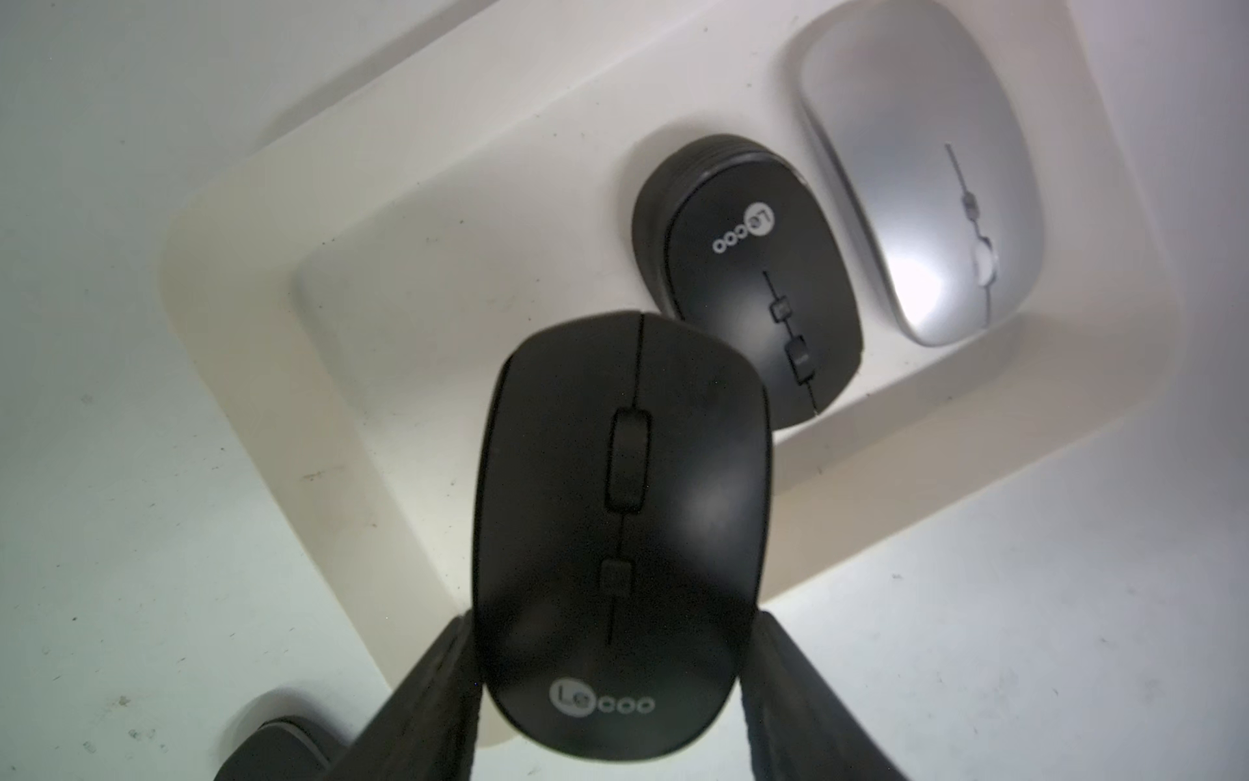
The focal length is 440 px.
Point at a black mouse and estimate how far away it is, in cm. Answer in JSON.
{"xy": [626, 451], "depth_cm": 8.8}
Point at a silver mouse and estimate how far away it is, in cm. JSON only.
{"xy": [904, 95], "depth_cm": 15.1}
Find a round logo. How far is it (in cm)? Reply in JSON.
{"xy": [574, 701], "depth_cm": 8.7}
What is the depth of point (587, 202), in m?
0.165
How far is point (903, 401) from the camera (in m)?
0.173
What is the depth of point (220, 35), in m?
0.161
